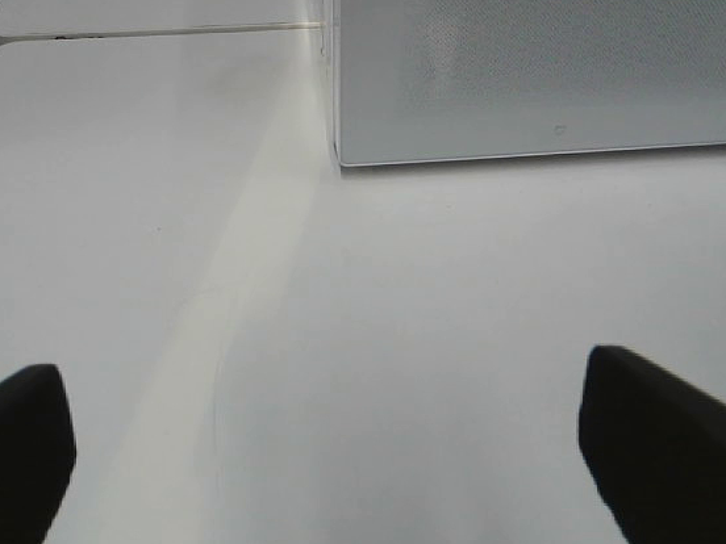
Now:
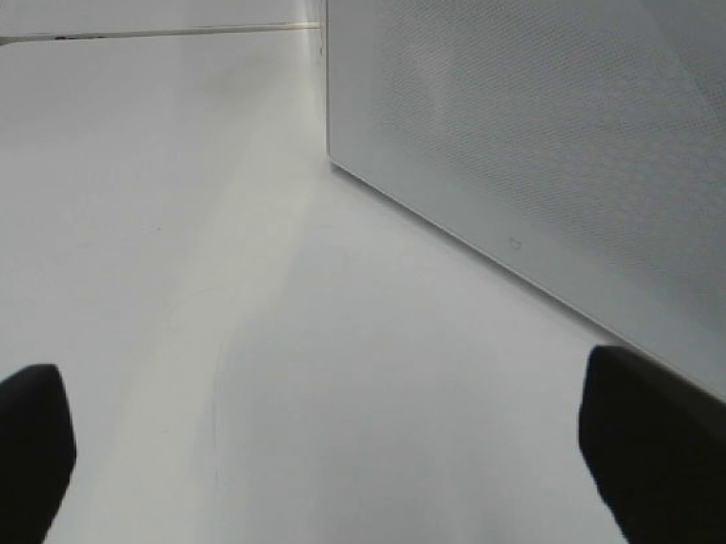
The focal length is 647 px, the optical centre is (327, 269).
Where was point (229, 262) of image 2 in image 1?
[230, 262]
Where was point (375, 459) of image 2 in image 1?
[377, 460]
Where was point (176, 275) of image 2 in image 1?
[177, 275]
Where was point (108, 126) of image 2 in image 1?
[108, 126]
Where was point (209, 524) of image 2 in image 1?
[211, 526]
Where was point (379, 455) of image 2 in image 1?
[381, 456]
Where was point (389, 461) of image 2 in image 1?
[391, 463]
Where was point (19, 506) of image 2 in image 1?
on the gripper
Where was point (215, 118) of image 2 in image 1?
[215, 118]
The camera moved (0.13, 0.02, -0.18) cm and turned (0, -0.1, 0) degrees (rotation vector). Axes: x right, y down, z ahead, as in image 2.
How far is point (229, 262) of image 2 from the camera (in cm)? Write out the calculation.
Same point in image 1: (230, 262)
Lens distortion: small
With the camera's turn undone = (230, 262) rotated by (0, 0.1, 0) degrees = (231, 262)
Shift in x = 231 - 229 = 2 px, too small to triangulate
Depth by eye: about 48.5 cm
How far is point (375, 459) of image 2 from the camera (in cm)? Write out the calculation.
Same point in image 1: (377, 460)
Lens distortion: small
With the camera's turn undone = (377, 460) rotated by (0, 0.1, 0) degrees = (378, 460)
Shift in x = 378 - 375 = 3 px, too small to triangulate
Depth by eye: about 37.9 cm
